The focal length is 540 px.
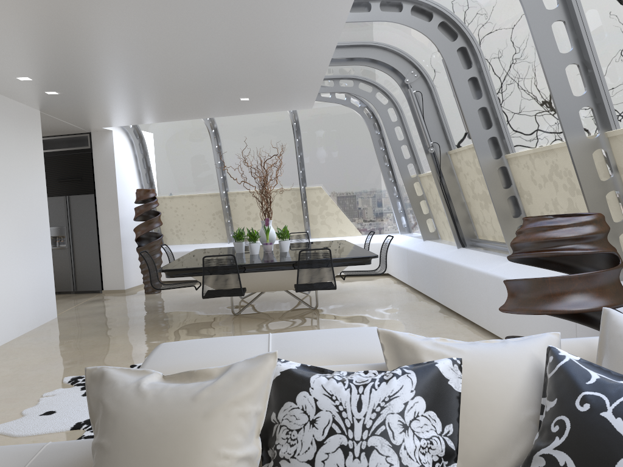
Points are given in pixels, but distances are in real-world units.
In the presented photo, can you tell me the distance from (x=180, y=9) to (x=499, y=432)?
3746mm

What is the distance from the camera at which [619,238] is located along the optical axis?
3822 mm

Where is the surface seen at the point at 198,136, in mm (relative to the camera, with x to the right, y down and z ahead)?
(-2141, -1841, 10235)

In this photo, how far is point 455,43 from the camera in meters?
5.04

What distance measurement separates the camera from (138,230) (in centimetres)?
922

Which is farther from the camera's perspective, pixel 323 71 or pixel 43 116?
pixel 43 116

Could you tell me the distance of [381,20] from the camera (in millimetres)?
4984

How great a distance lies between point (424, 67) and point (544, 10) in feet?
9.47

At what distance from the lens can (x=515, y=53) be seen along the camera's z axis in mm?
4419

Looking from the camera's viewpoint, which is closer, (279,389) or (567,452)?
(567,452)

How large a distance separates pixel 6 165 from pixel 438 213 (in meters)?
5.70

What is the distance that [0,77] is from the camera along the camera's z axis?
18.6ft

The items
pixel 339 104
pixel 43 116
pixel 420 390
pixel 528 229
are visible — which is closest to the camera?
pixel 420 390

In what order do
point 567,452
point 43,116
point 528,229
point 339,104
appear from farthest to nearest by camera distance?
1. point 339,104
2. point 43,116
3. point 528,229
4. point 567,452

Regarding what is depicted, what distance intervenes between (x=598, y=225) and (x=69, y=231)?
30.0 feet

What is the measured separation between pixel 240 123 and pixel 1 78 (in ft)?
15.4

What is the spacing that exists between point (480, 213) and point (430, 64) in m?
1.80

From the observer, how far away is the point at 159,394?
4.74ft

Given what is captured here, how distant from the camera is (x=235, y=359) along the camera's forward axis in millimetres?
1896

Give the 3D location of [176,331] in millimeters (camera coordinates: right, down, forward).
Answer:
(-1560, 1138, 6247)

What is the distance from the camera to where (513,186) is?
16.9 ft

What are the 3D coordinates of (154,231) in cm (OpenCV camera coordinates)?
(-313, -4, 1077)

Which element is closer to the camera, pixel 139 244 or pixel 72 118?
pixel 72 118
